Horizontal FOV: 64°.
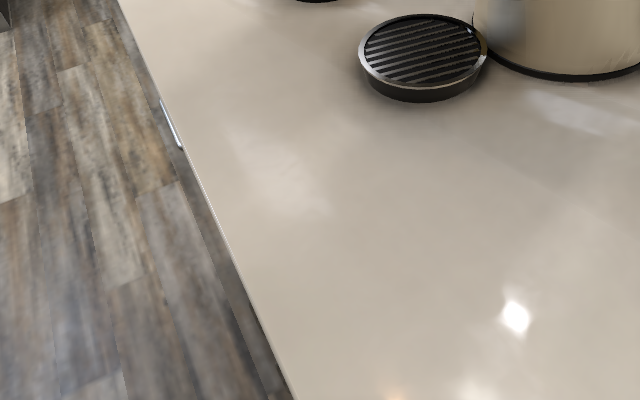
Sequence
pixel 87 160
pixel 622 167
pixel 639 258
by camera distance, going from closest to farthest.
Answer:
pixel 639 258 < pixel 622 167 < pixel 87 160

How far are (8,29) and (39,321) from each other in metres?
1.74

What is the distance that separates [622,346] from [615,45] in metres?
0.25

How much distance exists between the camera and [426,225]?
358mm

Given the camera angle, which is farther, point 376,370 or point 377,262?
point 377,262

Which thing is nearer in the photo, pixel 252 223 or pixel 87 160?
pixel 252 223

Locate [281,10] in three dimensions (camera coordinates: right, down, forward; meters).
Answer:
(-0.043, -0.211, 0.566)

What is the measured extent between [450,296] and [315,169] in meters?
0.15

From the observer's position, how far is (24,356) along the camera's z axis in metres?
1.33

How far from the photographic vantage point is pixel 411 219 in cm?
36.2

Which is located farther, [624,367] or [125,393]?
[125,393]

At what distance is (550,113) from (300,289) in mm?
253

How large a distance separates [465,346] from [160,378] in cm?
112.2

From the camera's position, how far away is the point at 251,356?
1.26 meters

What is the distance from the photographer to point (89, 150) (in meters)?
1.83

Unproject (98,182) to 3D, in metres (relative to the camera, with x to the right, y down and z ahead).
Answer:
(-0.748, -0.059, 1.718)

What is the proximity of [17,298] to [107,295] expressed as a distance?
0.27 m

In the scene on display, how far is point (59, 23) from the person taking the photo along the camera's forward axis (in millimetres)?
2455

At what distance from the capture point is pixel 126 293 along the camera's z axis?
1420 millimetres

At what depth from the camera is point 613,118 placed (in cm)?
40.6

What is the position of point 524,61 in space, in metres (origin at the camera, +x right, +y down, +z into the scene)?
(0.177, -0.120, 0.441)

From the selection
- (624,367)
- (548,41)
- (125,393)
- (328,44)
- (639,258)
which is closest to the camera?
(624,367)

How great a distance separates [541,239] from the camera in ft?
1.12
